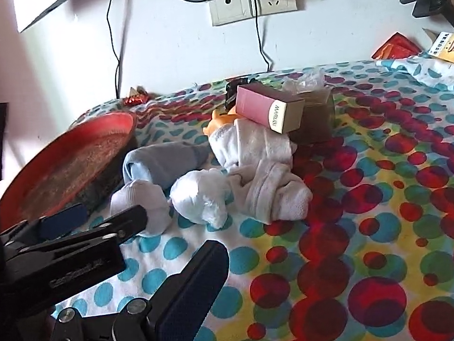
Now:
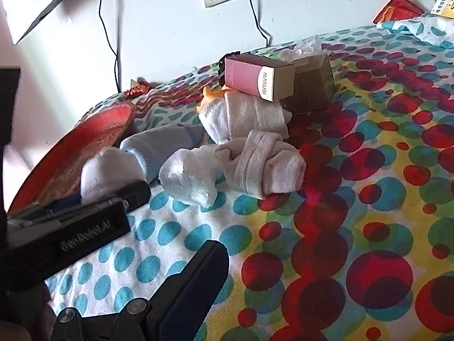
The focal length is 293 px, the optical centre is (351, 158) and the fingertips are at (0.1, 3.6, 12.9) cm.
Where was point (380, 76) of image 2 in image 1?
[378, 114]
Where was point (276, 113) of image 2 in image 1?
[284, 144]
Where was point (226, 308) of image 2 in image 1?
[235, 322]
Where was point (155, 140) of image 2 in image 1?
[161, 156]
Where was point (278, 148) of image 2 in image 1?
[287, 179]
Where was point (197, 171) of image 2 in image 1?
[211, 194]
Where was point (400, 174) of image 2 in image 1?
[396, 210]
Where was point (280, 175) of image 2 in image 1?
[289, 204]
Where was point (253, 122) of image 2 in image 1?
[261, 151]
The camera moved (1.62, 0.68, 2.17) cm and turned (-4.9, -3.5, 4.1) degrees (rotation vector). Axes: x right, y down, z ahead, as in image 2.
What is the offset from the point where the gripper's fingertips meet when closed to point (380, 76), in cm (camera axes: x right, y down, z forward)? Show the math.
Match in image 1: (378, 114)
Lens distortion: too large to triangulate
Depth ~ 32.1 cm
Right of the camera ~ 3.2 cm
Down from the camera ~ -9.3 cm
Offset = (right, down, depth) - fingertips = (3.2, -9.3, 32.1) - (0.1, 3.6, 12.9) = (3.1, -12.9, 19.2) cm
Between the fingers? no
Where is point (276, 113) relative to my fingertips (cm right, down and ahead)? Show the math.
Match in image 1: (284, 144)
Lens distortion: small
With the camera's turn undone = (284, 144) rotated by (4.9, 3.5, -4.1) degrees = (300, 123)
Shift in x = 300 - 276 = 24 px
Pixels from centre = 300 - 351 = -51 px
Depth = (focal length * move right - pixels from centre * move ahead) / shift = (293 * 1.62 - (-51) * 2.17) / 24 = (474.66 - (-110.67)) / 24 = 585.33 / 24 = 24.4 cm
Right of the camera ~ -6.4 cm
Down from the camera ~ -3.9 cm
Offset = (right, down, depth) - fingertips = (-6.4, -3.9, 24.4) - (0.1, 3.6, 12.9) = (-6.5, -7.5, 11.5) cm
Between the fingers? no
